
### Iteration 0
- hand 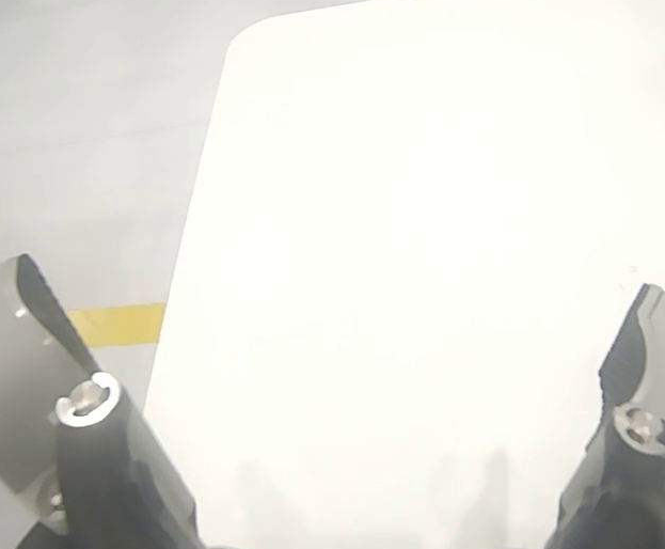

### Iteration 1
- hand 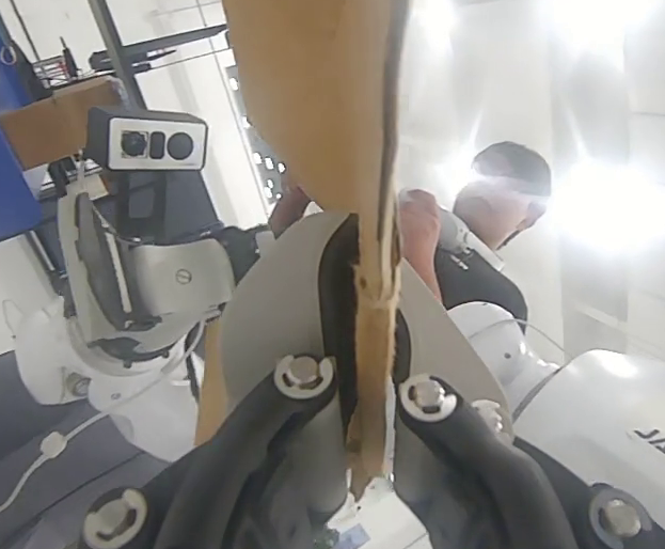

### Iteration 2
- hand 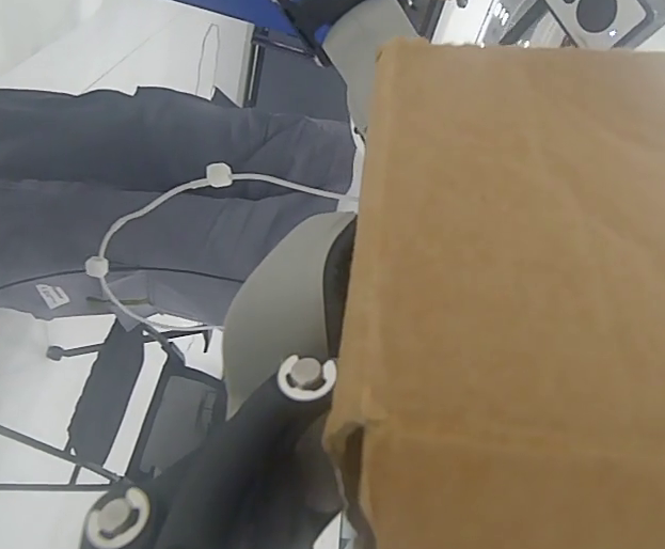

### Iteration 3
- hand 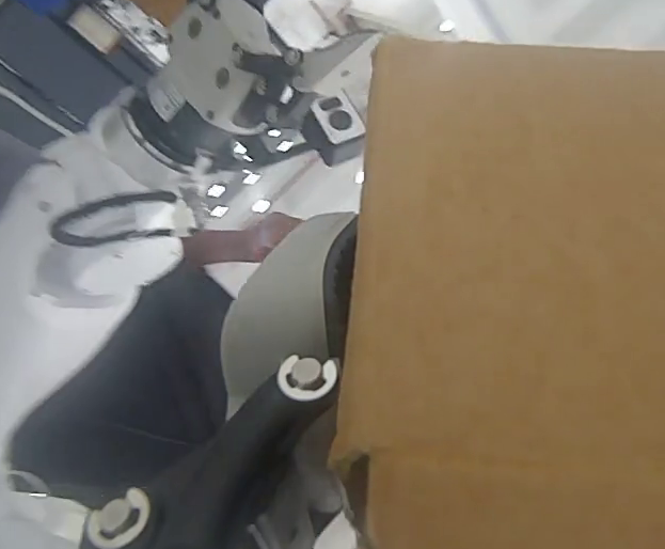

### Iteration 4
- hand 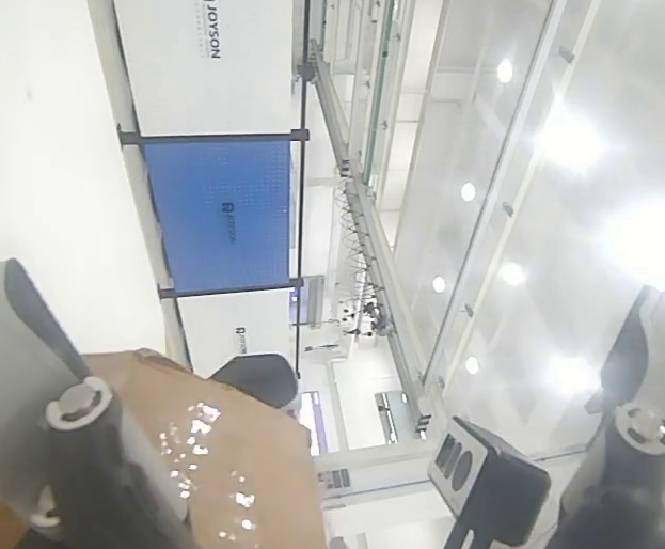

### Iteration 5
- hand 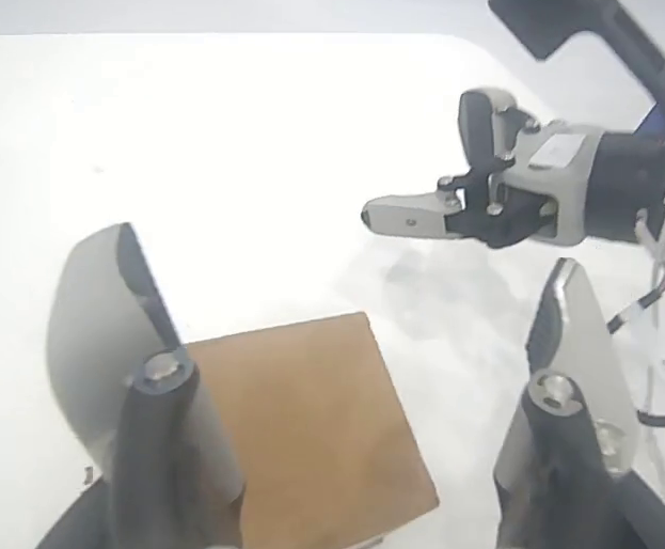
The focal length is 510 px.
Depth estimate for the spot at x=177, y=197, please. 0.361 m
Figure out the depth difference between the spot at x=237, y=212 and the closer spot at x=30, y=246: 0.054 m
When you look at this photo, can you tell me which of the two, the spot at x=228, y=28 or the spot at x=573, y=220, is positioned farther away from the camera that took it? the spot at x=228, y=28
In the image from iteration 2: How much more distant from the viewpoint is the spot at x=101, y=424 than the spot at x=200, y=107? 0.616 m
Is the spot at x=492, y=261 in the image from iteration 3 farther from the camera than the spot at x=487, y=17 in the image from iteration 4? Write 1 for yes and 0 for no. 0
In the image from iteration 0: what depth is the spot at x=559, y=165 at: 0.352 m
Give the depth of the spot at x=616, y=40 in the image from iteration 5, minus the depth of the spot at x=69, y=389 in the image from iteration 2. -2.073 m
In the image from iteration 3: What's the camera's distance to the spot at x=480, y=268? 0.070 m
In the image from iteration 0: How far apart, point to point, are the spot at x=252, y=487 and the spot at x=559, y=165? 0.291 m
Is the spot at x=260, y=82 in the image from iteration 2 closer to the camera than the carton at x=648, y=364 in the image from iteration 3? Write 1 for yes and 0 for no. 0
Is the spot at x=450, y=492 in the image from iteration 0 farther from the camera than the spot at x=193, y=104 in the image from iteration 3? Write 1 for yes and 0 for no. 0
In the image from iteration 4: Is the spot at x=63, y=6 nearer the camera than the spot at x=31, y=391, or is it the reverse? the spot at x=31, y=391
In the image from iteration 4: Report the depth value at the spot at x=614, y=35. 4.427 m
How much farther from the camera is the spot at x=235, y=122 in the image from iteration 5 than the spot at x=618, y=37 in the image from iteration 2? 0.220 m
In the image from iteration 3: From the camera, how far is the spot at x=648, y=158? 0.081 m
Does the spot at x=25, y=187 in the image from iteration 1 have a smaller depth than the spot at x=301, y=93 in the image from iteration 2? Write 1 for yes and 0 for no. 1
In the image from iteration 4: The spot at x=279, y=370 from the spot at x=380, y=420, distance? 7.324 m
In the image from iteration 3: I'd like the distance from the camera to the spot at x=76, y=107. 4.403 m
